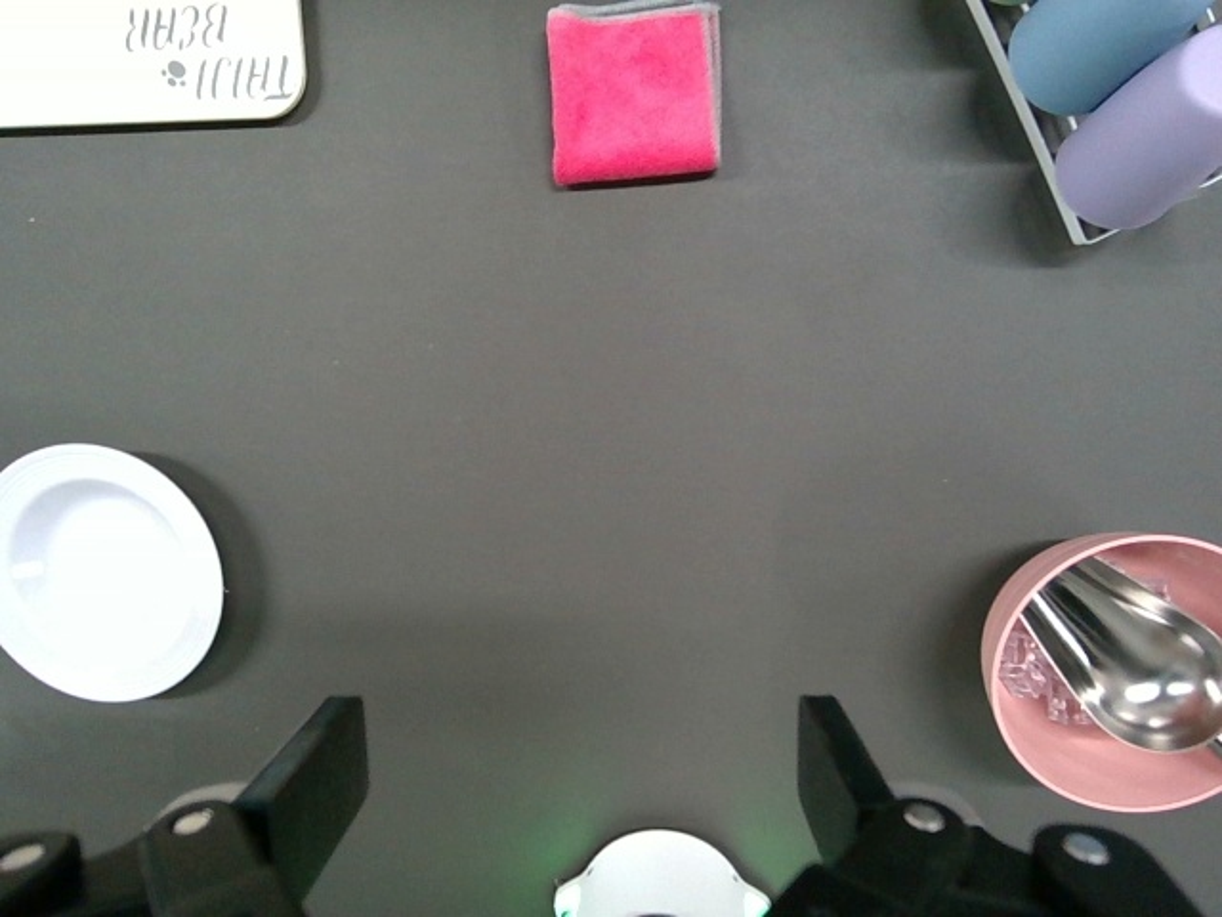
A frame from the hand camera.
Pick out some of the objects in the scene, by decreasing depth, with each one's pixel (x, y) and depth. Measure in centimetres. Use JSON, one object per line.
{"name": "white plate", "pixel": [111, 581], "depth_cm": 63.1}
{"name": "pink bowl", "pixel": [1089, 767], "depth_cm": 52.3}
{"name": "pink cloth", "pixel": [636, 85], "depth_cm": 51.7}
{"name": "white tray", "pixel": [1045, 132], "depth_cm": 50.2}
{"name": "metal scoop", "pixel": [1148, 673], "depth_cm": 50.1}
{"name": "purple cup", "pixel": [1150, 146], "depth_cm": 40.3}

